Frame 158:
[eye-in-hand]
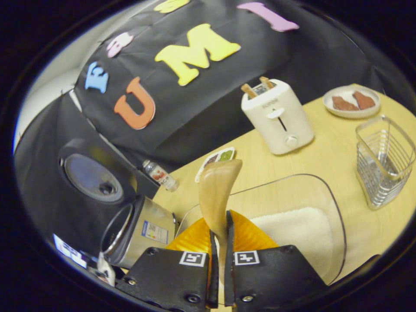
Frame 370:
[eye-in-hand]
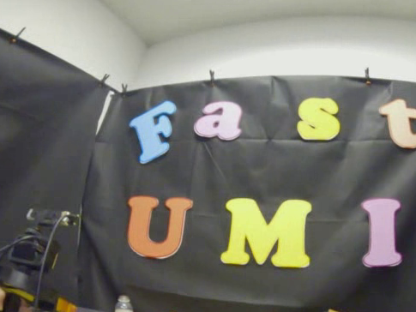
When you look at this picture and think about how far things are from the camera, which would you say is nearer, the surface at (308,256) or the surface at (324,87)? the surface at (308,256)
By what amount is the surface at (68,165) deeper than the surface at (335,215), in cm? approx. 35.6 cm
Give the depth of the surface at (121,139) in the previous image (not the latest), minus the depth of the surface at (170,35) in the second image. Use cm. -165.2 cm
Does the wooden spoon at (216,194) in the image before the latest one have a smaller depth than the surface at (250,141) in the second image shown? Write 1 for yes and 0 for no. 1
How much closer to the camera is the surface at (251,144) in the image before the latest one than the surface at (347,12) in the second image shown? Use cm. 139.9 cm
